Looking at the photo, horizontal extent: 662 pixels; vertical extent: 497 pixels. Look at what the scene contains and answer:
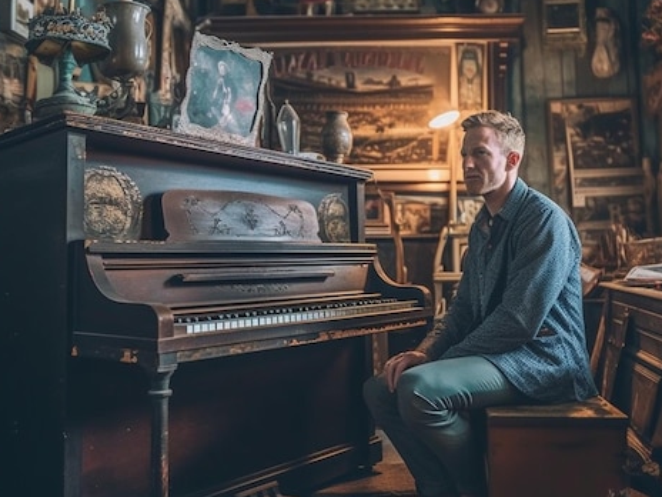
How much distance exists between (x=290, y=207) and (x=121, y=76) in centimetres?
95

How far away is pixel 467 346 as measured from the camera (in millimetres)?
2557

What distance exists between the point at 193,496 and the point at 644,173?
4.55m

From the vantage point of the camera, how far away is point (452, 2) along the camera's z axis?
5.82 m

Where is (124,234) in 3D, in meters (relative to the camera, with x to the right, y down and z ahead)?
(-0.79, -0.05, 2.57)

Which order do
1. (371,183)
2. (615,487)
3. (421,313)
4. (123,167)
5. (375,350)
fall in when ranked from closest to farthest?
(615,487) < (123,167) < (421,313) < (375,350) < (371,183)

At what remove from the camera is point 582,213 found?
5.63 metres

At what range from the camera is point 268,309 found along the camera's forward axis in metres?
2.60

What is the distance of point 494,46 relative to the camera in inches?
220

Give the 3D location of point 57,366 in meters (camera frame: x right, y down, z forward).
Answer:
(-0.95, 0.41, 2.33)

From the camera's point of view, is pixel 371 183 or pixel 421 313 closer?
pixel 421 313

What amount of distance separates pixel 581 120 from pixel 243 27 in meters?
2.99

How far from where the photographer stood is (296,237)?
316cm

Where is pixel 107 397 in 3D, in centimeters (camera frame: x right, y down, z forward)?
(-82, 55, 245)

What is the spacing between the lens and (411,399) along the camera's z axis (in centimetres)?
239

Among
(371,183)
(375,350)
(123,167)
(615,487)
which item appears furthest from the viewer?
(371,183)

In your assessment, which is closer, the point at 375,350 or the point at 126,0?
the point at 126,0

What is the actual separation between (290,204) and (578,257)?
1.32m

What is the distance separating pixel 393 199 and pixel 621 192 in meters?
1.98

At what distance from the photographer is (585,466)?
2.20 m

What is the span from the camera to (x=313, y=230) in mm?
3270

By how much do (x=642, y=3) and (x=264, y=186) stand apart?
14.0 feet

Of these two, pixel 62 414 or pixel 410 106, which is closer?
pixel 62 414
